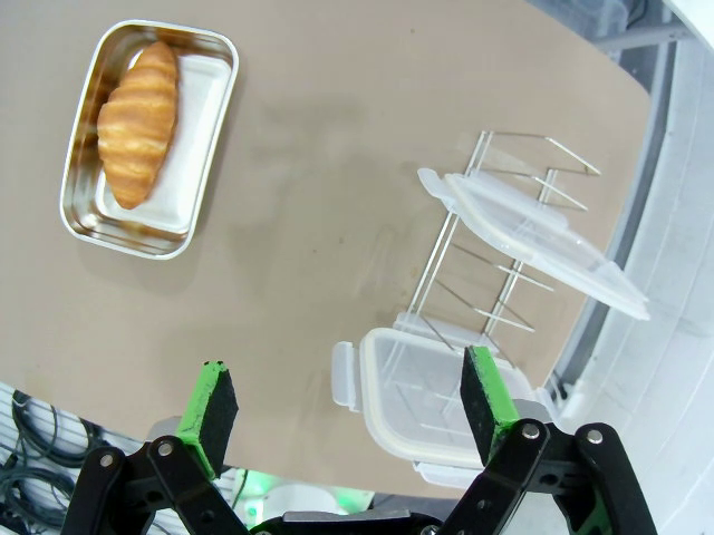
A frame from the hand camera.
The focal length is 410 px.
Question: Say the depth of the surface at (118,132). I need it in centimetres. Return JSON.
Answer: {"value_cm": 26}

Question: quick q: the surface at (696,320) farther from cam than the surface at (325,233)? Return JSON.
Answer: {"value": true}

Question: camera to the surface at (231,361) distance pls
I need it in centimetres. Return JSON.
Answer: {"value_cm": 38}

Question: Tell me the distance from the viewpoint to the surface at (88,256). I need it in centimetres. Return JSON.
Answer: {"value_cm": 33}

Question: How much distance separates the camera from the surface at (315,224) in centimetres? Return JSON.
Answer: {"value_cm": 36}

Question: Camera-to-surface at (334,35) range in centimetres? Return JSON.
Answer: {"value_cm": 32}

